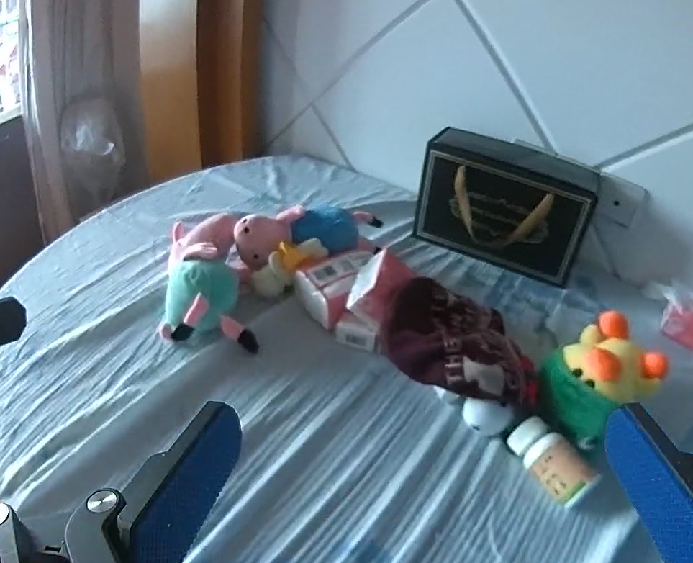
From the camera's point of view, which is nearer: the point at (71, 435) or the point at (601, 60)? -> The point at (71, 435), by the look of it.
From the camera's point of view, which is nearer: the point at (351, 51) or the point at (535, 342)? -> The point at (535, 342), by the look of it.
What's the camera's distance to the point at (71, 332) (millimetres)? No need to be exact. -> 544 millimetres.
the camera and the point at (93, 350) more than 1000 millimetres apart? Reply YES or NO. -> NO
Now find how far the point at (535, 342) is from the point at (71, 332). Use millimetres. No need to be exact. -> Estimated: 654 millimetres.
